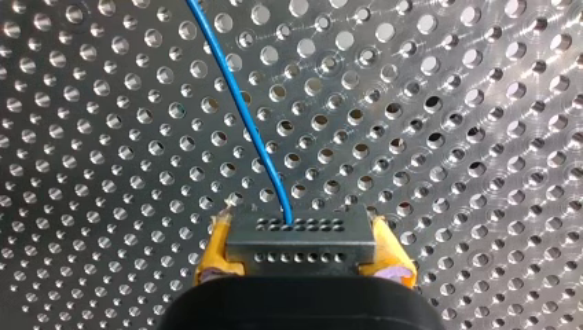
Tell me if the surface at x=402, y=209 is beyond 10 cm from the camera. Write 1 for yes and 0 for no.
1
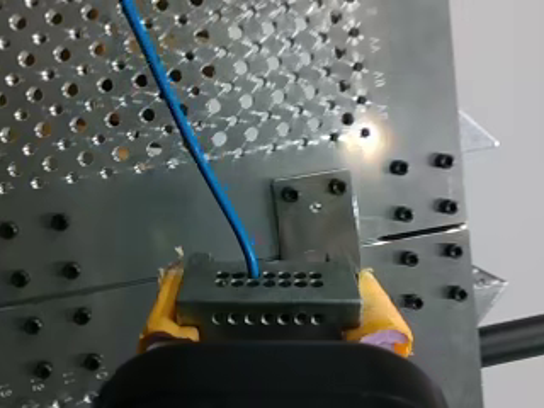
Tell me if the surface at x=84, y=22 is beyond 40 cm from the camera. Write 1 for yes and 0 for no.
0
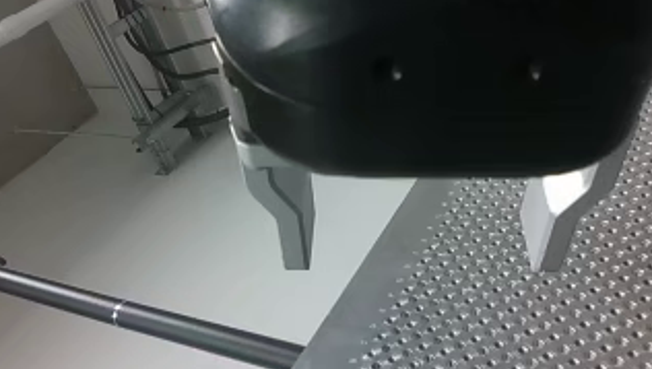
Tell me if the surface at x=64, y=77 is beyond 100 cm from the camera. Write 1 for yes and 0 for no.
1
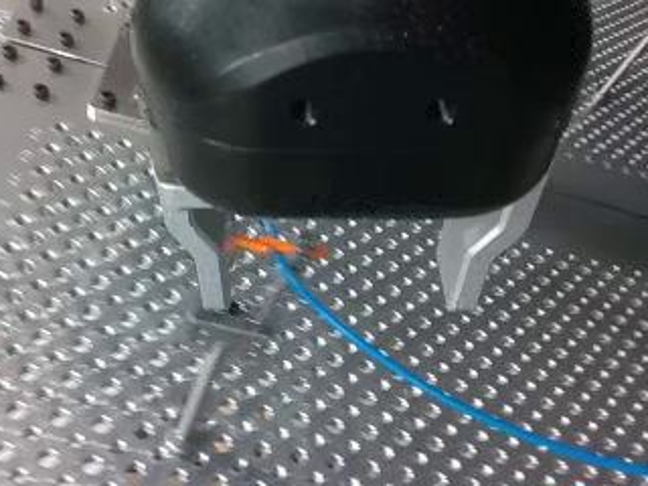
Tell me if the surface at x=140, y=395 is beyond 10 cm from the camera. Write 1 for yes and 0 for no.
1
